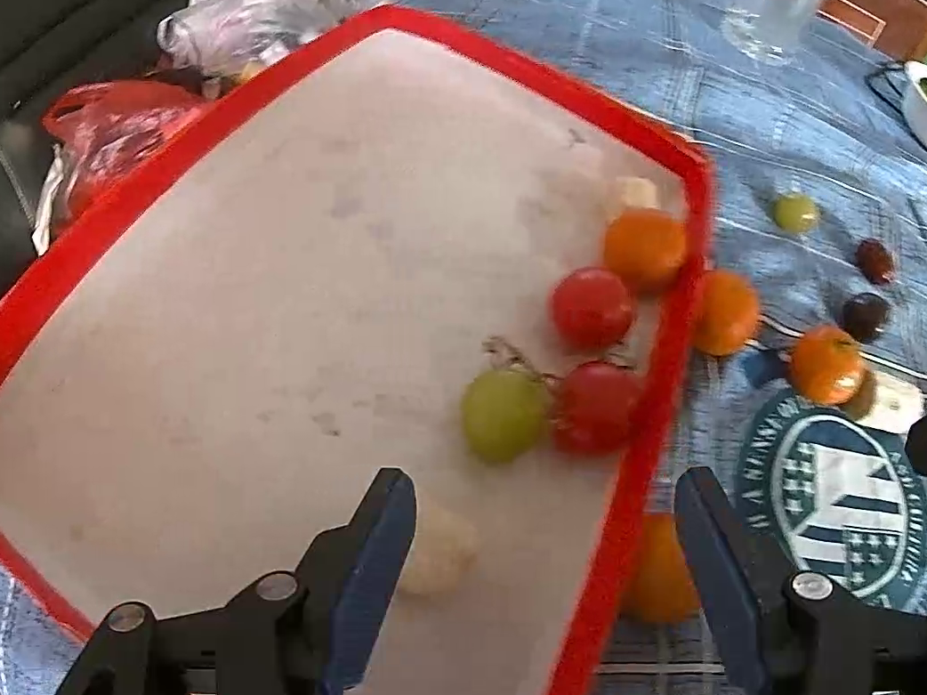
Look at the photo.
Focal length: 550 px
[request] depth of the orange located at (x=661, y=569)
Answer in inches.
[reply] 5.8 in
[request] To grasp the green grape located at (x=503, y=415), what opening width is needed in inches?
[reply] 1.1 in
